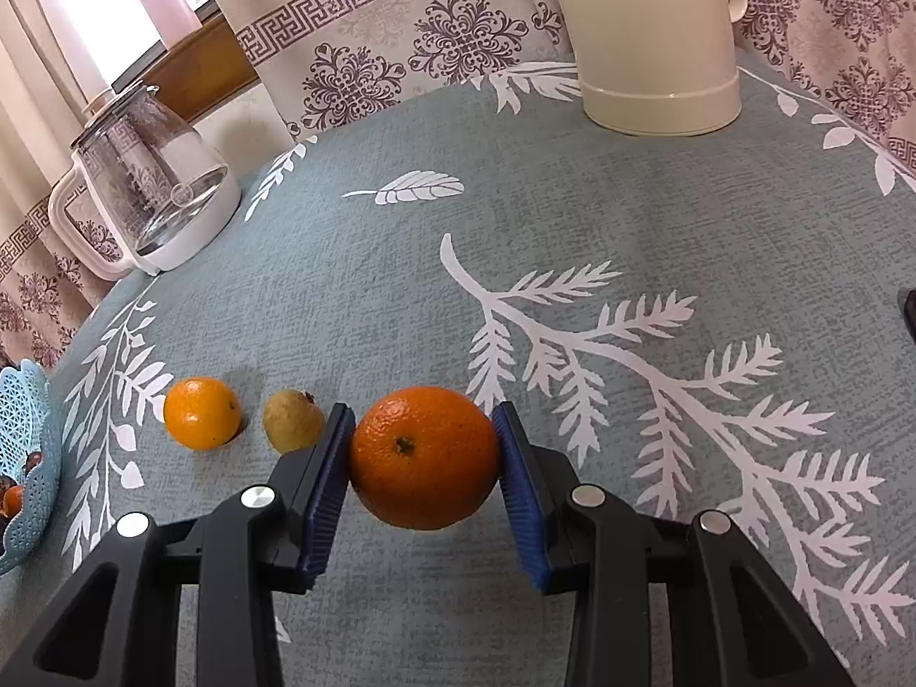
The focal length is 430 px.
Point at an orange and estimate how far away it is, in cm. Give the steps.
Location: (425, 447)
Edges: (349, 458), (498, 458)
Size in pixels = 498 - 349 = 149 px
Real size ≈ 3.6 cm
Depth = focal length · real size / size in pixels = 430 · 3.6 / 149 = 10.4 cm
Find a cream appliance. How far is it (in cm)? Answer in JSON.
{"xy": [163, 189], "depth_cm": 39.5}
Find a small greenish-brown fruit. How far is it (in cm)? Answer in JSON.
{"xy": [292, 418], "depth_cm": 16.2}
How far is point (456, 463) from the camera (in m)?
0.10
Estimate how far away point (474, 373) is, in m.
0.17
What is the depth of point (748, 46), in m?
0.32
